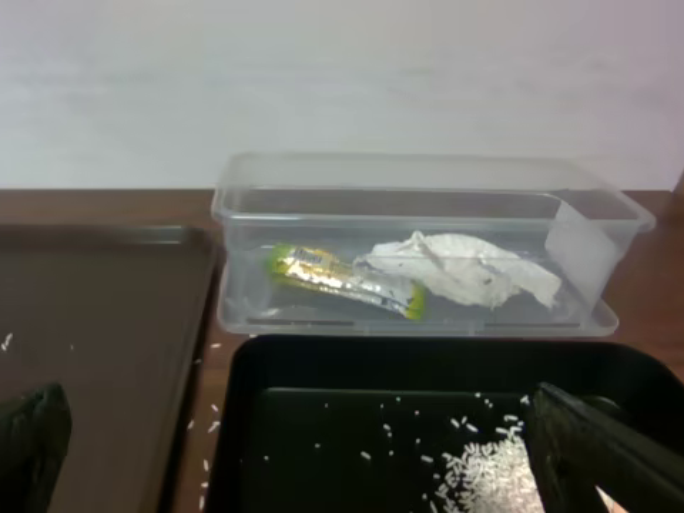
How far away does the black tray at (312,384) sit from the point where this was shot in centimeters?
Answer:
31.5 centimeters
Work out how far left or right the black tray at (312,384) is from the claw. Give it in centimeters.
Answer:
Right: 1.4 centimeters
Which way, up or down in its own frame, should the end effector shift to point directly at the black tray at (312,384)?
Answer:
Down
